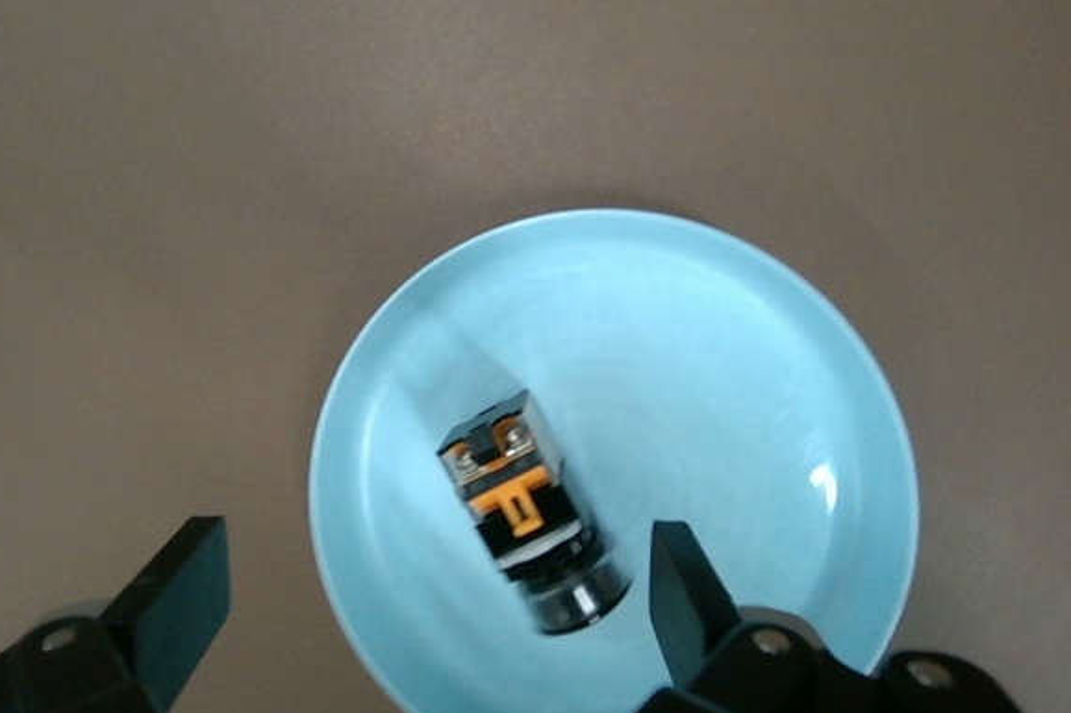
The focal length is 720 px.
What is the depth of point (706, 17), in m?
0.23
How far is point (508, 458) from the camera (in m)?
0.21
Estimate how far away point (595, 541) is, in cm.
21.5
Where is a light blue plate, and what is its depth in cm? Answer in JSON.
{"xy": [710, 395], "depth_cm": 23.0}
